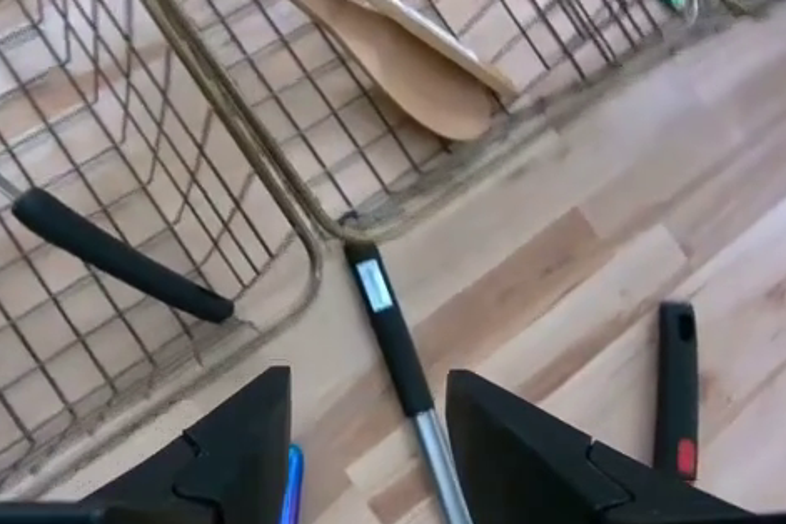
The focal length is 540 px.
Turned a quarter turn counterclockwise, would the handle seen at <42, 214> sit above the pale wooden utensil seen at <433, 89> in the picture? no
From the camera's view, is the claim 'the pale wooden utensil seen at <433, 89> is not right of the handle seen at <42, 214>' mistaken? yes
